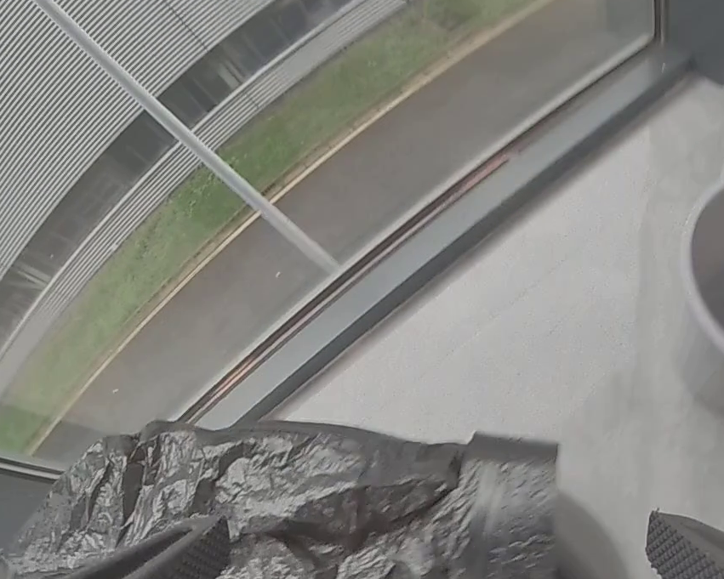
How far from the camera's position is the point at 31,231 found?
17.85 inches

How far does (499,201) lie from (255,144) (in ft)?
1.224

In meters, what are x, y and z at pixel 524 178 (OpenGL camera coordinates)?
(0.255, 0.179, -0.661)

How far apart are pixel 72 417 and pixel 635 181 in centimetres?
97.5

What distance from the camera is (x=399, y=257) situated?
703 millimetres

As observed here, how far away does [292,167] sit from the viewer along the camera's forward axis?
56.8 centimetres

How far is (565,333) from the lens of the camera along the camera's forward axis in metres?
0.568

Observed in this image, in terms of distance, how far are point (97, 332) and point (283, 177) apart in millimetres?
333

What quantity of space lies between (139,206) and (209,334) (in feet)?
0.798

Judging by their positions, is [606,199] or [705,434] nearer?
[705,434]

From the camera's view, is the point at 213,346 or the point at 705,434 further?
the point at 213,346

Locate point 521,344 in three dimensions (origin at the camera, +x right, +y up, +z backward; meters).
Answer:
(0.223, -0.078, -0.593)

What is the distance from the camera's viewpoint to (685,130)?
23.90 inches

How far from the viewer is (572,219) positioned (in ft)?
2.098

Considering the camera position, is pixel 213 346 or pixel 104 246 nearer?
pixel 104 246

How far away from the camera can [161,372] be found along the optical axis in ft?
2.216

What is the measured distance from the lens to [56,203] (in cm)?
45.0

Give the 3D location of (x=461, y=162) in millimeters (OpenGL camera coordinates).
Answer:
(158, 207, -690)

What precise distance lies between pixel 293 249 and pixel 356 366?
0.210 metres

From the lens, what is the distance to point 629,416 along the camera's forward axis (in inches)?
18.86

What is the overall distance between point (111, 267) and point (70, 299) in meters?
0.073
